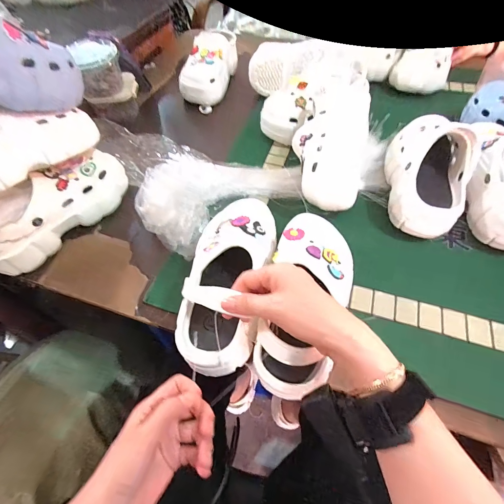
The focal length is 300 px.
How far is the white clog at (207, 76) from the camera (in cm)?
75.7
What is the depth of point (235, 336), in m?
0.350
